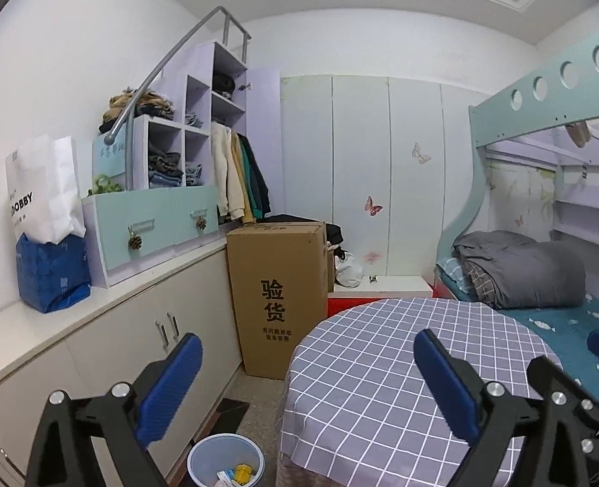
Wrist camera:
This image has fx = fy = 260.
[request] I need to know if point x=414, y=254 is closer than 1.1 metres to the camera. Write 1 for yes and 0 for no.
[reply] 0
[request] Is the gap between the camera and point x=255, y=138 smaller than 1.2 metres? Write 1 for yes and 0 for no.
[reply] 0
[request] distance between point x=207, y=90 and point x=414, y=254? Tell me briefly.
[reply] Estimated: 1.73 metres.
[request] How far is point x=110, y=119 away from point x=248, y=336? Answer in a sentence.
[reply] They're about 1.29 metres apart.
[request] What depth would a depth sensor at the camera report for point x=248, y=336? Answer in a sentence.
[reply] The depth is 1.32 metres.
[request] How much deeper does point x=351, y=179 sit in the image than point x=110, y=119? Answer in a sentence.
[reply] I'd say 0.93 metres.
[request] Is the gap between the camera and point x=207, y=90 smaller than 2.5 metres? Write 1 for yes and 0 for no.
[reply] 1
